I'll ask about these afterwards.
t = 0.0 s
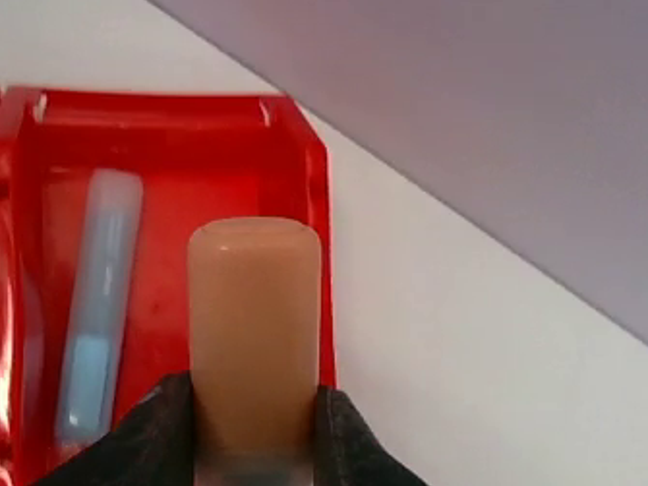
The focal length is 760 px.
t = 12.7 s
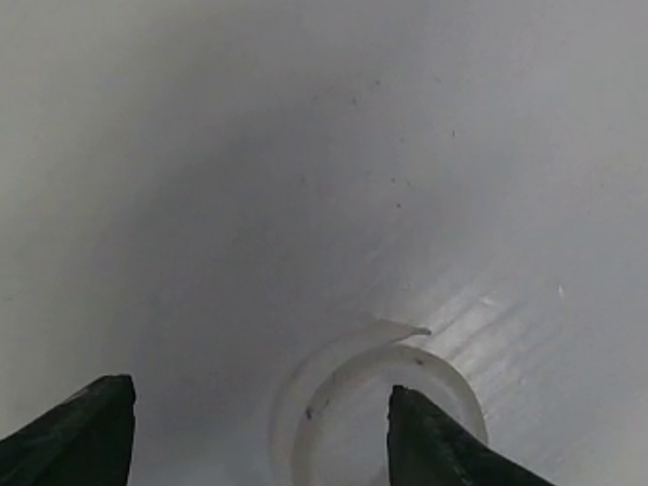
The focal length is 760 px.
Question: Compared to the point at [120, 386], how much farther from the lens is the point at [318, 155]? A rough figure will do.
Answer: 4 cm

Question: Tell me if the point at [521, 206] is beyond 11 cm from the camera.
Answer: Yes

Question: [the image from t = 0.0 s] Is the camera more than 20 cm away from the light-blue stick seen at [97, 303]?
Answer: Yes

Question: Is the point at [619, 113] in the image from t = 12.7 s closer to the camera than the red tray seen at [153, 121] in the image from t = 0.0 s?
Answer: Yes

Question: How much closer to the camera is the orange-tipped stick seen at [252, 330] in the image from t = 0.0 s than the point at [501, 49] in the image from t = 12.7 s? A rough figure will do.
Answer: 6 cm

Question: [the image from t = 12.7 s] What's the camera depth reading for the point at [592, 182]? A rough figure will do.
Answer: 20 cm

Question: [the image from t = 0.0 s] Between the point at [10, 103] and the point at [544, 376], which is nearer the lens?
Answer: The point at [10, 103]

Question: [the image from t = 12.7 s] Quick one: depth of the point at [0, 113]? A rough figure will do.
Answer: 16 cm

